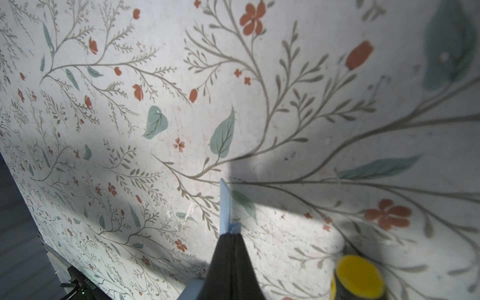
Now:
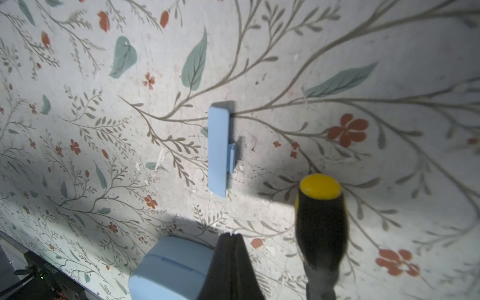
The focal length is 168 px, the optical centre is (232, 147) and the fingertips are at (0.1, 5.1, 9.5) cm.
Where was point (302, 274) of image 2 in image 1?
out of view
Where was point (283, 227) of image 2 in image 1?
[316, 292]
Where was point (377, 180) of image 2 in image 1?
[425, 268]
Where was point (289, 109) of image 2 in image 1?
[321, 187]
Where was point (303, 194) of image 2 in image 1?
[340, 283]
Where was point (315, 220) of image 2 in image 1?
out of view
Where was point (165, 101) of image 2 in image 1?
[194, 163]
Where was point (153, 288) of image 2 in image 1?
out of view
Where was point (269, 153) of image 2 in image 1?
[300, 223]
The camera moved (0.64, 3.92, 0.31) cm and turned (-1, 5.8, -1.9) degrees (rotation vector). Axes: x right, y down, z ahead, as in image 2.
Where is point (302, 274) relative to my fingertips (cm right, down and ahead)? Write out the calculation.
Same point in image 1: out of view, so can't triangulate
Depth ≈ 12.3 cm
Right of the camera ≈ 5.1 cm
Down from the camera ≈ 8.7 cm
From the fingertips = (right, down, depth) − fingertips = (5.1, 8.7, 12.3) − (0.1, 5.1, 9.5) = (5.0, 3.6, 2.8) cm
Between the fingers? no
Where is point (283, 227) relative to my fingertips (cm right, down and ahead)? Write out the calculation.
Same point in image 1: (316, 292)
Lens distortion: small
With the camera's turn undone = (316, 292) rotated by (1, -5.8, 1.9) degrees = (290, 283)
Shift in y = 283 − 227 = 56 px
Pixels from centre = 283 − 147 = 136 px
Depth = (focal length × move down − pixels from centre × move ahead) ÷ shift = (168 × 3.92 − 136 × 0.31) ÷ 56 = (658.56 − 42.16) ÷ 56 = 616.4 ÷ 56 = 11.0 cm
Right of the camera ≈ 3.3 cm
Down from the camera ≈ 4.9 cm
From the fingertips = (right, down, depth) − fingertips = (3.3, 4.9, 11.0) − (0.1, 5.1, 9.5) = (3.2, -0.2, 1.5) cm
Between the fingers? maybe
